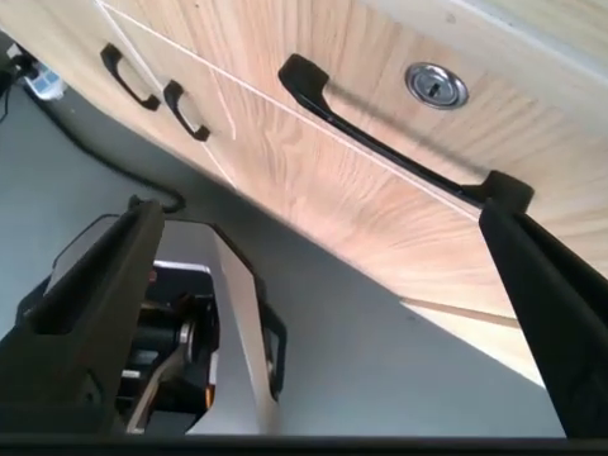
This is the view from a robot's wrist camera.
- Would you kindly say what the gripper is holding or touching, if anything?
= The gripper doesn't appear to be holding anything, though its right finger overlaps the end of a long black handle in view, so contact there is unclear.
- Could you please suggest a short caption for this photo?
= Gripper facing wooden furniture with black handles
- Measure the straight-line distance from the point at (454, 414) to the round lock seen at (437, 86). I need it in cm. Digits only.
= 92.7
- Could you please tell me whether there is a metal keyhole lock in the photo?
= Yes, there is a round metal lock on the wooden front.
- How far from the camera would you say the round lock seen at (437, 86) is (cm)? Digits only.
= 17.7
